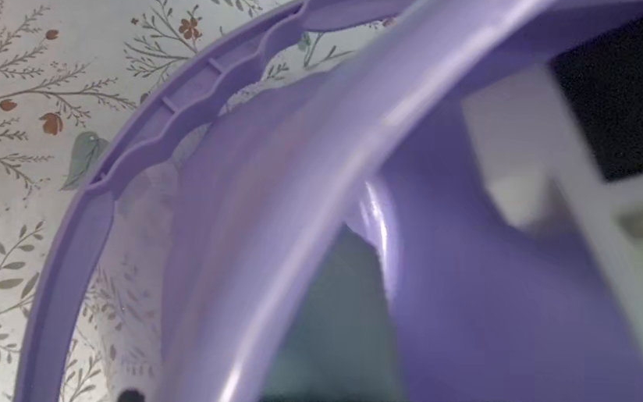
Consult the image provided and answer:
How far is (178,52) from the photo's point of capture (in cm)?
28.4

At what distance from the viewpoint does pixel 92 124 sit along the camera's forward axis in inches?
10.05

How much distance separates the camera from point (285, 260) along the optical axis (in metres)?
0.064

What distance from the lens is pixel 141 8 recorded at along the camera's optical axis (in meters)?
0.275

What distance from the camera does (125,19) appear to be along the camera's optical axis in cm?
27.0

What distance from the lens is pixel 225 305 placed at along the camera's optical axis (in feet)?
0.208

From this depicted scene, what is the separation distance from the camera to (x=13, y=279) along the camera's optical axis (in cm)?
22.8

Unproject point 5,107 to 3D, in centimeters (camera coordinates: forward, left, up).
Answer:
(23.2, 15.8, 4.2)

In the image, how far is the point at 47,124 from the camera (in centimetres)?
24.3

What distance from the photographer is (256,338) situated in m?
0.064
